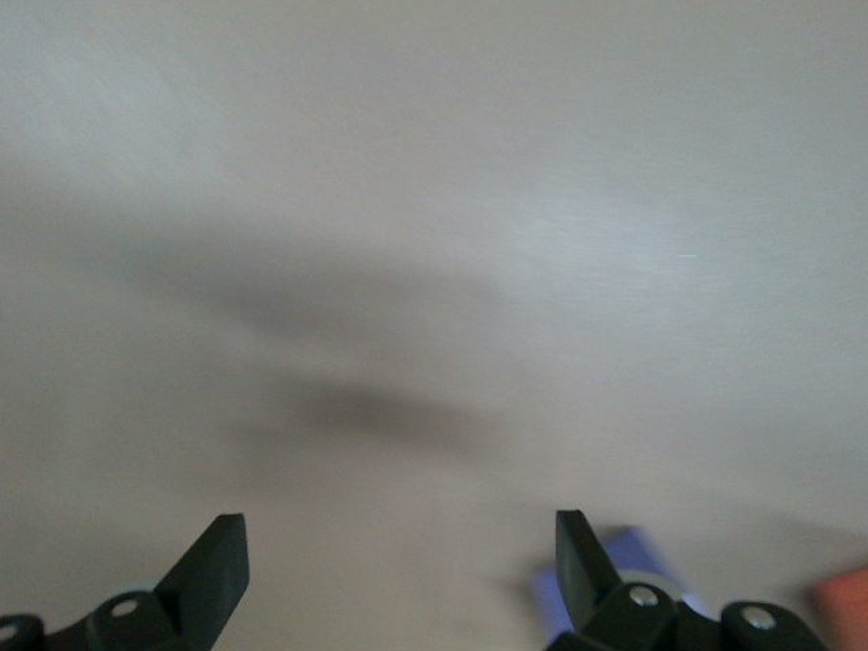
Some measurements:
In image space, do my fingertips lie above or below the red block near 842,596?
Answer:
Above
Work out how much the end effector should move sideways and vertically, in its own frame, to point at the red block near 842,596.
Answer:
Right: 8.4 inches, down: 3.3 inches
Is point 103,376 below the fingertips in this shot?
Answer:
No
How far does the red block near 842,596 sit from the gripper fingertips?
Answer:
About 9.6 inches
